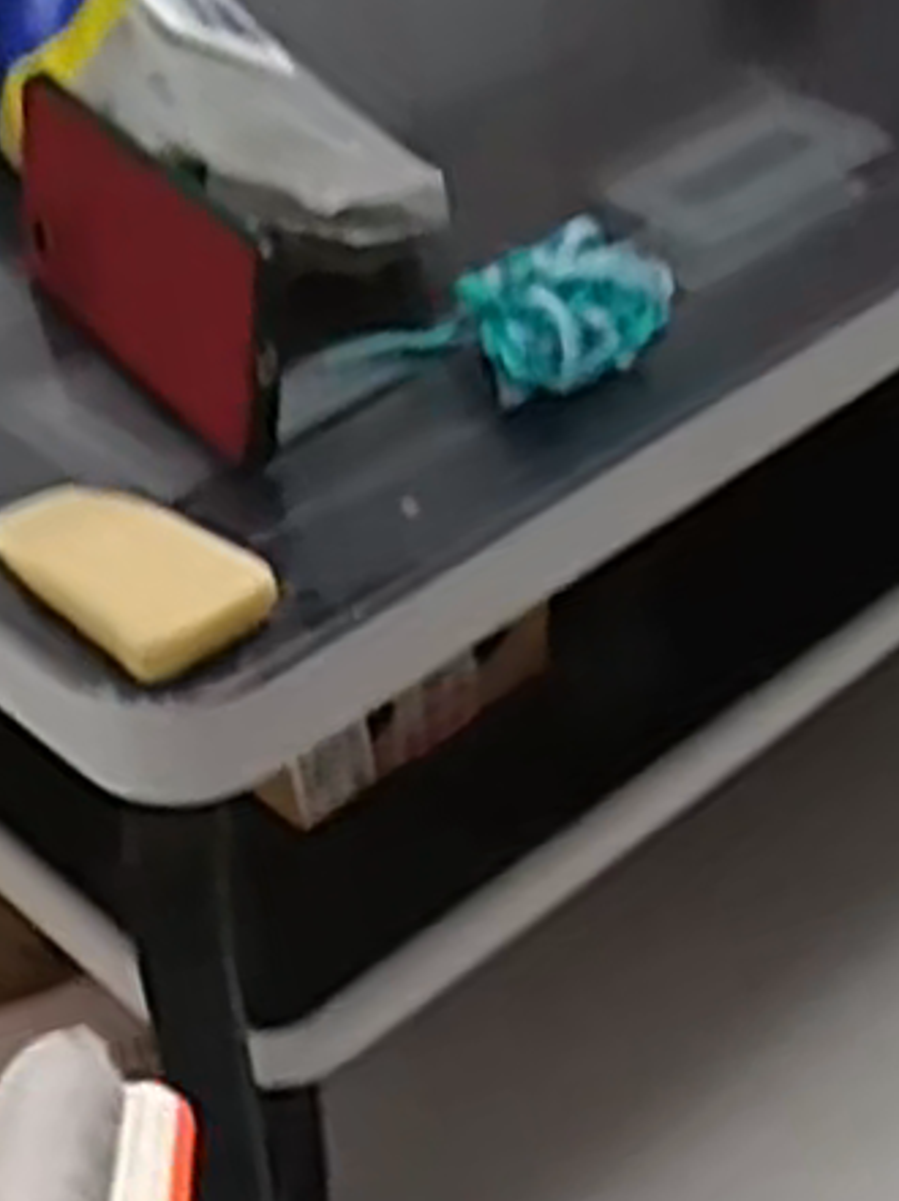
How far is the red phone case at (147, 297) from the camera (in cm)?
67.5
